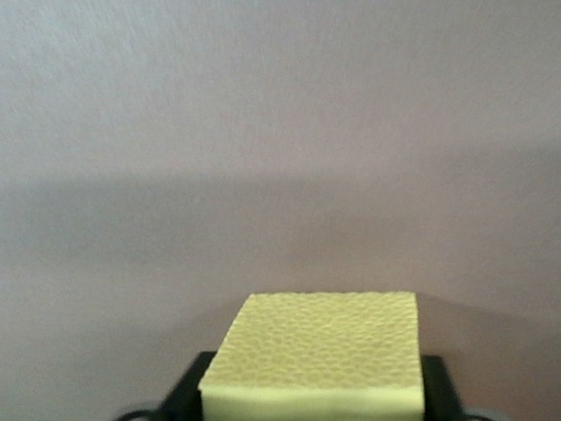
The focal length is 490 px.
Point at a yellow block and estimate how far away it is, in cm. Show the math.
Location: (312, 383)
Opposite edges: (203, 398), (422, 398)
Apparent size = 422 - 203 = 219 px
Actual size ~ 5.7 cm
Depth = focal length * actual size / apparent size = 490 * 5.7 / 219 = 12.8 cm
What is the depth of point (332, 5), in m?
0.151
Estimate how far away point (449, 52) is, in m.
0.152
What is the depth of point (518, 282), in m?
0.166
